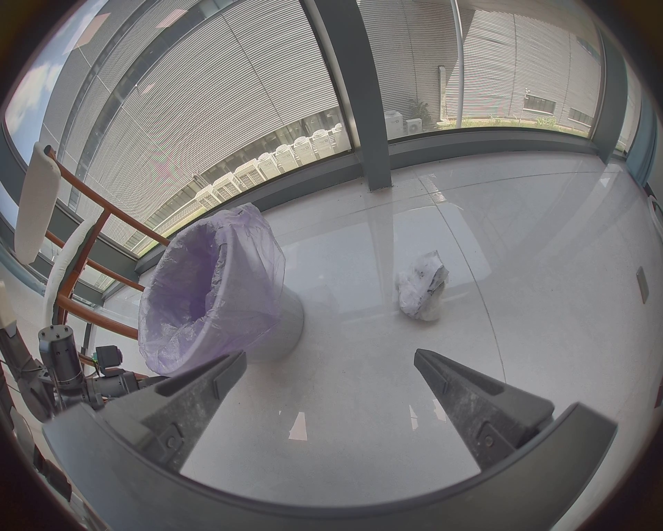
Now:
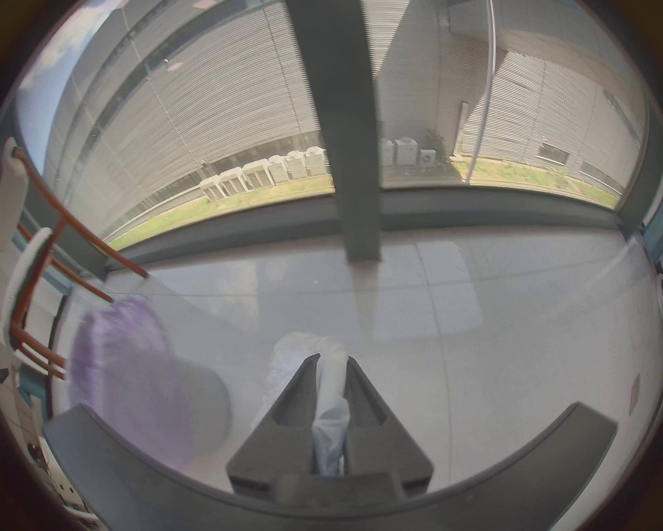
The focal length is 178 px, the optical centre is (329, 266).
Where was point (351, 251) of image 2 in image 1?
[369, 177]
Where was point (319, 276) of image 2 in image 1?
[349, 203]
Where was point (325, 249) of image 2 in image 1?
[348, 187]
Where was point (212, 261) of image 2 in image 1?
hidden
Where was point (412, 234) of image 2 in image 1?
[408, 167]
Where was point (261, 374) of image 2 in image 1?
[323, 273]
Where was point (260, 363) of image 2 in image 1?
[321, 266]
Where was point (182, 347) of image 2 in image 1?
hidden
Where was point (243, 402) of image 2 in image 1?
[312, 299]
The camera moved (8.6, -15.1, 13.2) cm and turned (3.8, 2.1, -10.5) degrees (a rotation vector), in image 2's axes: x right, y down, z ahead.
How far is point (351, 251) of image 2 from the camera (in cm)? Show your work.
Same point in image 1: (369, 177)
Lens distortion: too large to triangulate
Estimated depth ≈ 30.7 cm
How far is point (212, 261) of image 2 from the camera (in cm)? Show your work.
Same point in image 1: hidden, so can't triangulate
Estimated depth ≈ 44.8 cm
